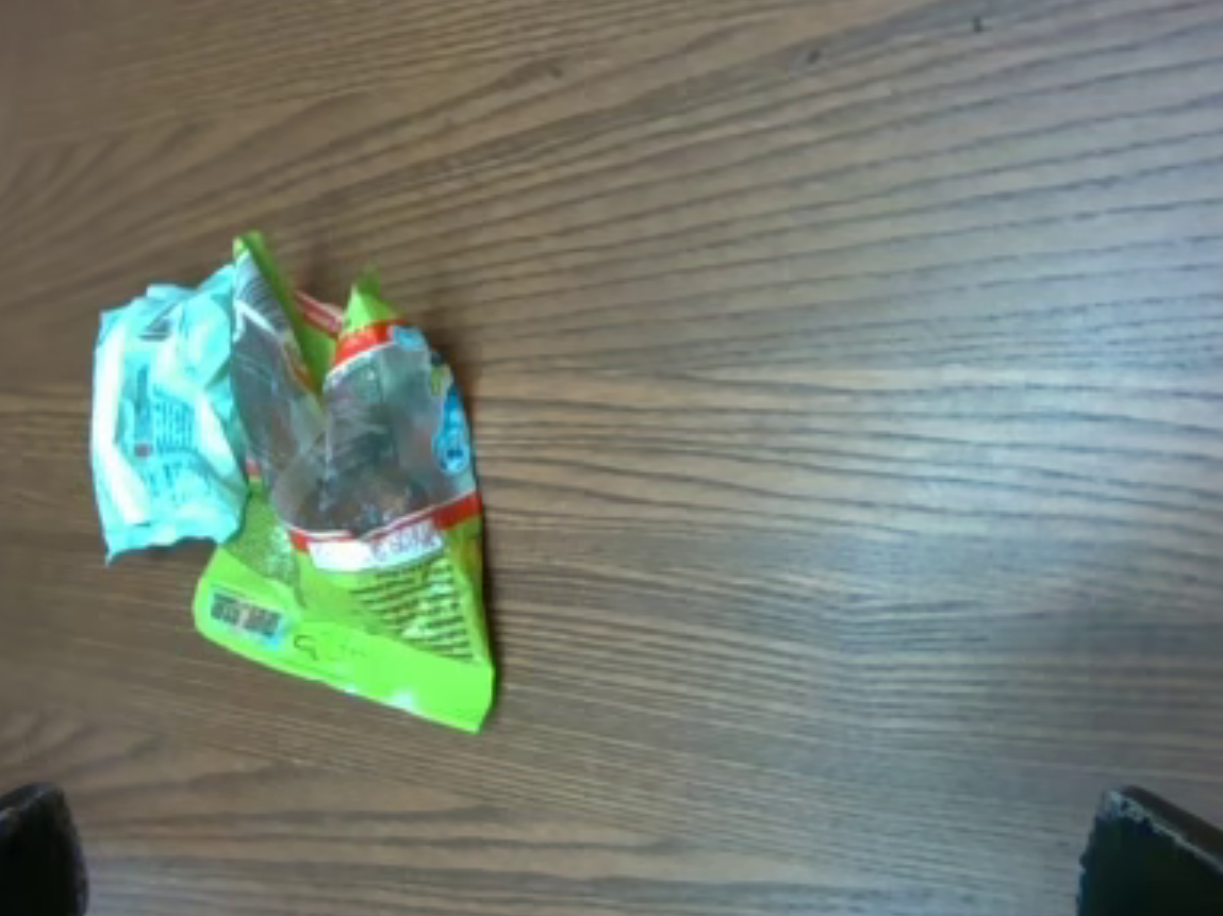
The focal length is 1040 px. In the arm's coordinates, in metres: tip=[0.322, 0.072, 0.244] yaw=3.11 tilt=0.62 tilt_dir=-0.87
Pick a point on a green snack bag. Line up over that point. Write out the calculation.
Green snack bag: pixel (340, 595)
Going straight down, the gripper lands at: (930, 587)
Gap right in the picture ≈ -0.204 m
Gap up in the picture ≈ -0.010 m
Picture right, in the arm's axes = (cos(yaw), sin(yaw)) = (cos(3.11), sin(3.11)) = (-1.000, 0.032)
Picture up, in the arm's axes = (-sin(yaw), cos(yaw)) = (-0.032, -1.000)
Move = gap right × picture right + gap up × picture up = -0.204 × (-1.000, 0.032) + (-0.010) × (-0.032, -1.000) = (0.204, 0.003) m
New position = tip + move = (0.322, 0.072) + (0.204, 0.003) = (0.526, 0.075) m
Distance to move = √(0.204² + 0.003²) = 0.204 m
Already lined up (within 0.02 m)? 0.204 ≥ 0.02, so no
